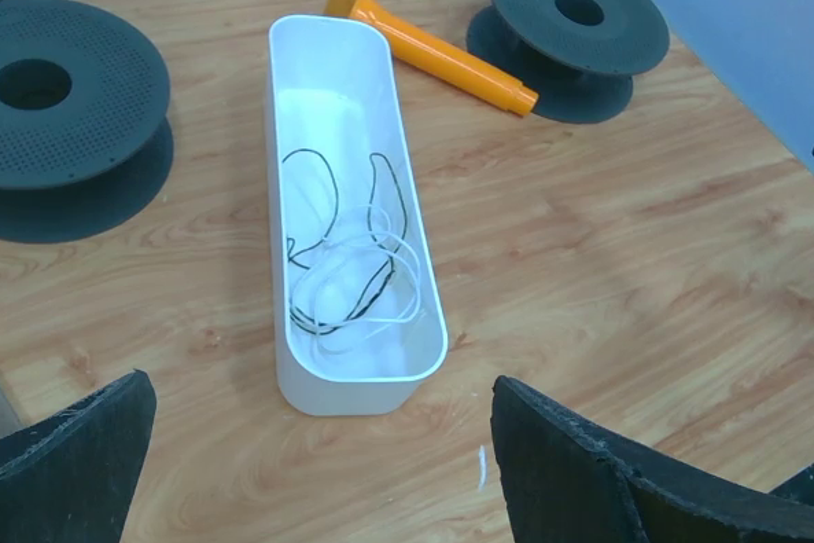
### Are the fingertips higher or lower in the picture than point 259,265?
lower

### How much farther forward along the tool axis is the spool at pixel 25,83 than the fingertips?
34.1 centimeters

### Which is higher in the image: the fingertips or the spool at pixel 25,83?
the spool at pixel 25,83

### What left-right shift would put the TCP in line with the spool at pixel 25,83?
22.9 centimeters left

